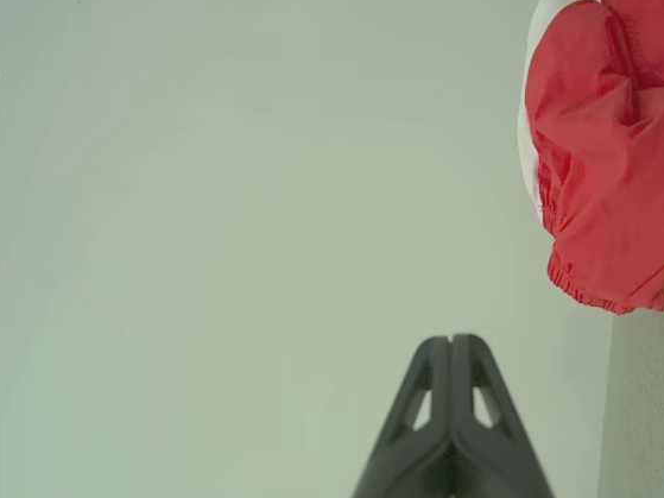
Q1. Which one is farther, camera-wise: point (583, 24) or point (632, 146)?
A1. point (583, 24)

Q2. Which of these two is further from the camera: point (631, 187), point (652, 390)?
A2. point (652, 390)

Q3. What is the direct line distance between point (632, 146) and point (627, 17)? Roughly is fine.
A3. 0.07 m

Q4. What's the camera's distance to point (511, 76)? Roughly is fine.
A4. 0.53 m

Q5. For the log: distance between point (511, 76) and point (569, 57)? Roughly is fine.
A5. 0.29 m

